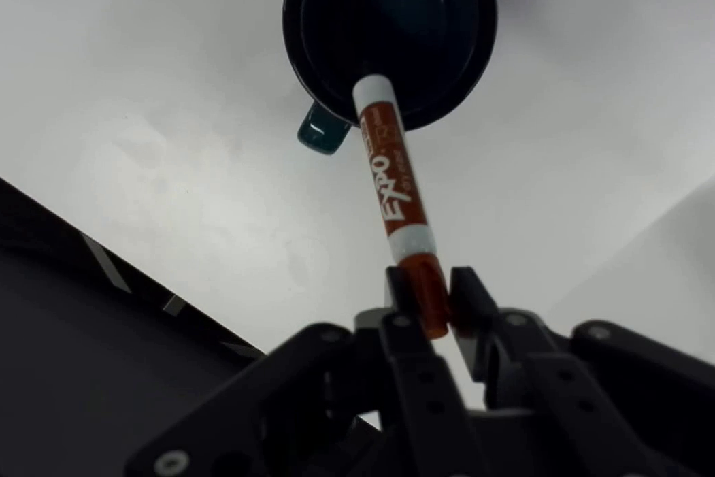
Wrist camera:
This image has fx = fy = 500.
Q: Find the true width of the marker. (Unit: inches)
A: 0.6 in
Q: Depth-wise, which is further back, the marker or the table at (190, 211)?
A. the table
B. the marker
A: A
Q: Between the table and the marker at (393, 165), what's the distance?
A. 2.5 in
B. 9.4 in
C. 4.9 in
D. 1.3 in
A: B
